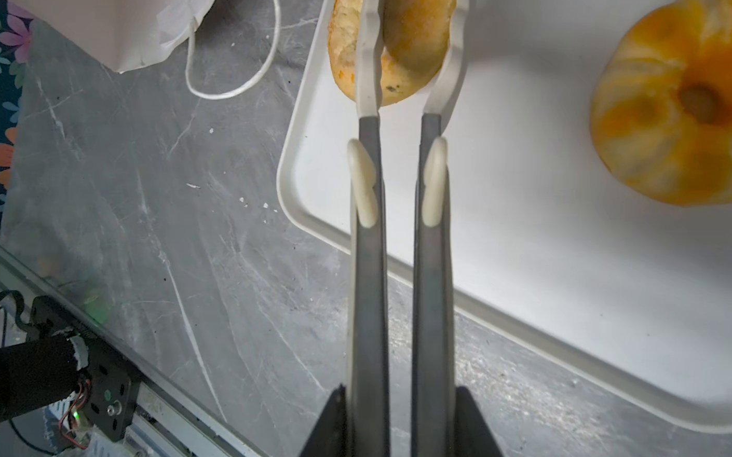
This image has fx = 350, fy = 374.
**Question:** Is distance camera to the surface at <597, 443> smaller than 9 centimetres?
[a] No
[b] Yes
**Answer:** a

**Question:** Is distance camera to the surface at <552, 380> smaller than 28 centimetres?
[a] No
[b] Yes
**Answer:** b

**Question:** Is distance camera to the white tray at <578, 282> smaller than 34 centimetres?
[a] Yes
[b] No
**Answer:** a

**Question:** Is distance camera to the round braided roll at <729, 88> smaller than 22 centimetres?
[a] Yes
[b] No
**Answer:** a

**Question:** Is distance camera to the surface at <682, 295> smaller than 40 centimetres?
[a] Yes
[b] No
**Answer:** a

**Question:** Is distance camera to the surface at <75, 220> smaller than 30 centimetres?
[a] Yes
[b] No
**Answer:** b

